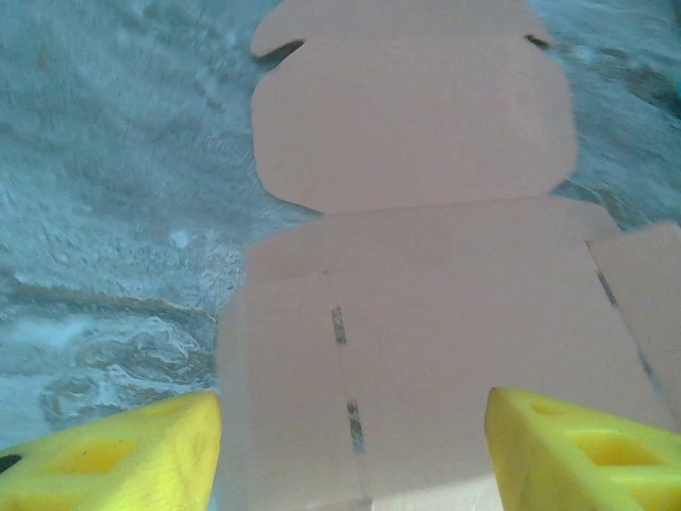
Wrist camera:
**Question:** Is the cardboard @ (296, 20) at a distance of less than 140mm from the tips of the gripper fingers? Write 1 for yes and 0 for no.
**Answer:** 0

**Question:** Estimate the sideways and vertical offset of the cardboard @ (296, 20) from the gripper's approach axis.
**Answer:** 35mm to the left, then 93mm up

